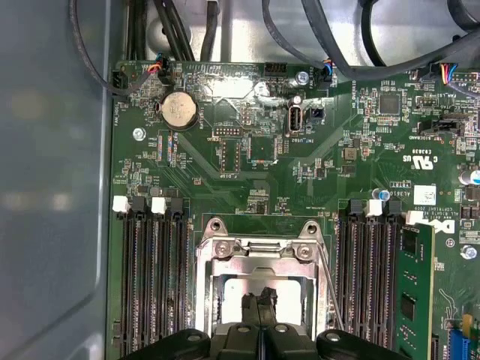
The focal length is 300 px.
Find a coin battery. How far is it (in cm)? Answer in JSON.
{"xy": [178, 110], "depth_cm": 16.9}
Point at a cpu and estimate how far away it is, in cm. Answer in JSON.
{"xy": [231, 296], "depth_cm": 16.5}
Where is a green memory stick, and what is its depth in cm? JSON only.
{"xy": [412, 293], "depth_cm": 15.4}
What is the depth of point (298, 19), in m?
0.19
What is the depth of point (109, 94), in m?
0.17
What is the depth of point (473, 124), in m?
0.17
